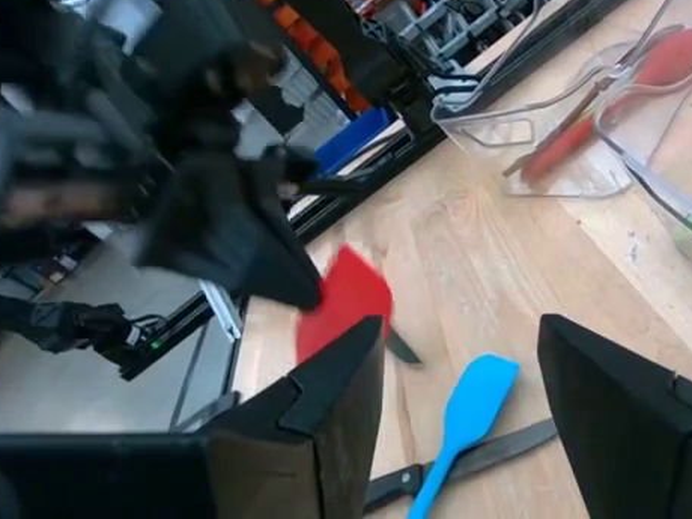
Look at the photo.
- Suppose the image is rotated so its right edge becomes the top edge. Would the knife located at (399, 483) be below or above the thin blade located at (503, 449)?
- below
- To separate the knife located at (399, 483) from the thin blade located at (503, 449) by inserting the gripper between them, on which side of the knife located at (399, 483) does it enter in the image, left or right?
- right
